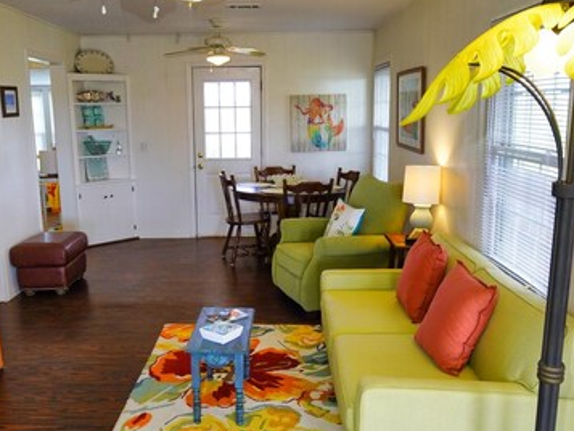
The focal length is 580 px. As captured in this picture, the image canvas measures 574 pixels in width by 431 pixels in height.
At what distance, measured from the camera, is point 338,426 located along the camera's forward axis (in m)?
2.90

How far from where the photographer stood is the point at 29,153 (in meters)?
5.45

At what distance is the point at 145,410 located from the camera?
306cm

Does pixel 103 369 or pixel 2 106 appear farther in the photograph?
pixel 2 106

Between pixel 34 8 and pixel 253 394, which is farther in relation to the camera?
pixel 34 8

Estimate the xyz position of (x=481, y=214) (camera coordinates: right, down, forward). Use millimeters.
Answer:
(1152, -3, 3458)

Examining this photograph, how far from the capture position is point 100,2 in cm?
476

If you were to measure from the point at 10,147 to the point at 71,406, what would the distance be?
2.83 m

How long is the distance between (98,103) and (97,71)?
41 centimetres

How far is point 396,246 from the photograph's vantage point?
4.16 meters

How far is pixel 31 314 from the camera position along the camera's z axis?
456cm

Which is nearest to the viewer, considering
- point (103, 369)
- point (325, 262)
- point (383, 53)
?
point (103, 369)

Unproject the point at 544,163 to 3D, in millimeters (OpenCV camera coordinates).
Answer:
(1172, -237, 2674)

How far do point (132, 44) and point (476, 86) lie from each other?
6201 mm

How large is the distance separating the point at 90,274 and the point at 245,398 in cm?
305

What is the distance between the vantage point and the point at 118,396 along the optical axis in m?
3.22

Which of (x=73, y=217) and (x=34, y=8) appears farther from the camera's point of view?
(x=73, y=217)

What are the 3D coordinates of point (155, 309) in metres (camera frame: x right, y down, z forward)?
(-1.08, 0.77, 4.64)

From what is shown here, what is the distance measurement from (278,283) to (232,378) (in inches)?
59.4

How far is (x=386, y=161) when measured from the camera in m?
6.20

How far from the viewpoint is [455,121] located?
384 cm

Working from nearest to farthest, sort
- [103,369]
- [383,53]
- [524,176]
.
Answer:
1. [524,176]
2. [103,369]
3. [383,53]

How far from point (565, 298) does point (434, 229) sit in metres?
2.74
